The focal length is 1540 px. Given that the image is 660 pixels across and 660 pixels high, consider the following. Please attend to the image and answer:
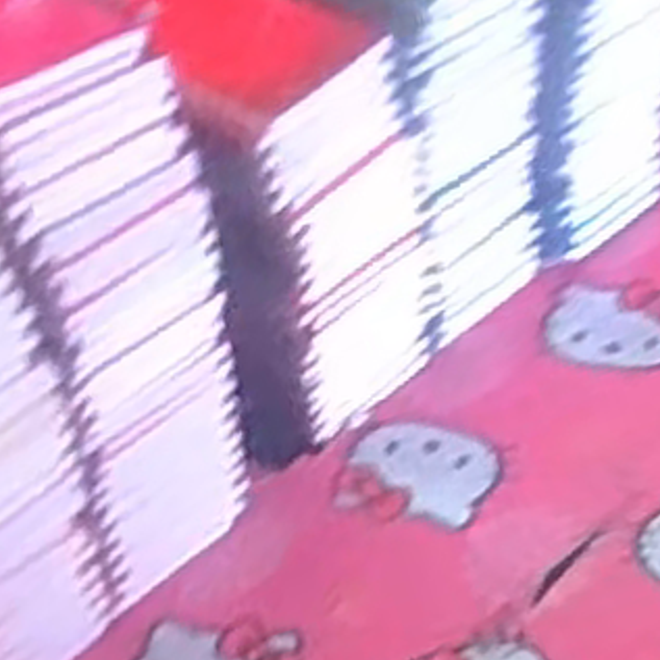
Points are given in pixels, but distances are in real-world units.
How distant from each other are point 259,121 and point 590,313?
0.286m

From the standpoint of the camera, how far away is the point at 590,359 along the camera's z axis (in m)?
0.871

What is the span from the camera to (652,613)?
733mm

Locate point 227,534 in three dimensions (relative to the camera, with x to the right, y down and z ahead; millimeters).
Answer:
(-53, 105, 791)

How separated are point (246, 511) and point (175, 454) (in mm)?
74

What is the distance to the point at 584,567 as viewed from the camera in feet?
2.479

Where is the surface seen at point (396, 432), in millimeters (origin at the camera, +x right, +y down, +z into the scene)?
(36, 55, 834)

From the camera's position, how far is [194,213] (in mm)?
675

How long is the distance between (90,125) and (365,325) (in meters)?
0.237

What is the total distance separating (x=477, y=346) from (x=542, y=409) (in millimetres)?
59

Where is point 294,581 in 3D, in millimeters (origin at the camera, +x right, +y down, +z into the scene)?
(-18, 126, 764)

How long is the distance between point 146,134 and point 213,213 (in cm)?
6.4

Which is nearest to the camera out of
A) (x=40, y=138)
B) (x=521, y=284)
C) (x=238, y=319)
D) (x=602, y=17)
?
(x=40, y=138)

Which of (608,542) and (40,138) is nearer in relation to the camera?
(40,138)

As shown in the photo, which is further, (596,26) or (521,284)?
(521,284)

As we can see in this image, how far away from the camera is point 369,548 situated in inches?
30.67

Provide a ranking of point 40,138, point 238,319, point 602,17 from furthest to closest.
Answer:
point 602,17, point 238,319, point 40,138

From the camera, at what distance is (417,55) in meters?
0.755

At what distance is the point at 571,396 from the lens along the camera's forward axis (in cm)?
85.1

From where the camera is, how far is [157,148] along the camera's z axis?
2.110 ft

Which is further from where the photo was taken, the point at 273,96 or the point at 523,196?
the point at 523,196

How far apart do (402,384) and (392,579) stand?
0.132m

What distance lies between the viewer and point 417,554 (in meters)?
0.775
